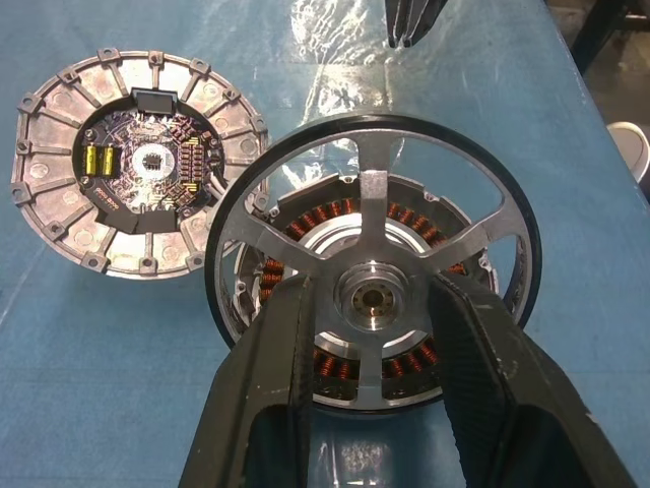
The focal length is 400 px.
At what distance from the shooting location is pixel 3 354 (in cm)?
17.0

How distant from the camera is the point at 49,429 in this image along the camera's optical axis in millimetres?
157

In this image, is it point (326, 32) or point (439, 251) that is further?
point (326, 32)

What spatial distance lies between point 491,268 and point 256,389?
10.6 cm

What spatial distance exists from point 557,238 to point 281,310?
0.17 m

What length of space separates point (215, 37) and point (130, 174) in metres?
0.18

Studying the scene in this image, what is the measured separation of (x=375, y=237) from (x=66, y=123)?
12.3cm

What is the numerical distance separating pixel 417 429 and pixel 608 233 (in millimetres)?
137

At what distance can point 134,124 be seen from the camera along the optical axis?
0.504 feet

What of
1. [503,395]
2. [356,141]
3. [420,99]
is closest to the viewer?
[503,395]

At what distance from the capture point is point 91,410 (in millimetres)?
160

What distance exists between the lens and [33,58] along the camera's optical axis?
0.28 m

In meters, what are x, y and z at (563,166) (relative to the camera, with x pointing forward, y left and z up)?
(0.220, -0.130, 0.045)

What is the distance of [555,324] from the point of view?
0.558ft

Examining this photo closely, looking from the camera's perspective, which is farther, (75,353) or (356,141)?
(75,353)

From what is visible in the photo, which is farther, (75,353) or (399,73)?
(399,73)

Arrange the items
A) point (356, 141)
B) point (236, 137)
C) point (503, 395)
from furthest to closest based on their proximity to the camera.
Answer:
point (236, 137), point (356, 141), point (503, 395)

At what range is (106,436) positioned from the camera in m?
0.15

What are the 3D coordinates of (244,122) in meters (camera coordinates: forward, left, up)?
(0.162, 0.034, 0.051)

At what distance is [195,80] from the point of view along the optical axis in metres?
0.16

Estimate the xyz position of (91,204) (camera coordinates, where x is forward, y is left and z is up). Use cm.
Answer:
(14.0, 8.3, 1.5)

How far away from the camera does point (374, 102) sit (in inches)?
9.69

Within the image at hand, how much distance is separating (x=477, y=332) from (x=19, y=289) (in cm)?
20.4
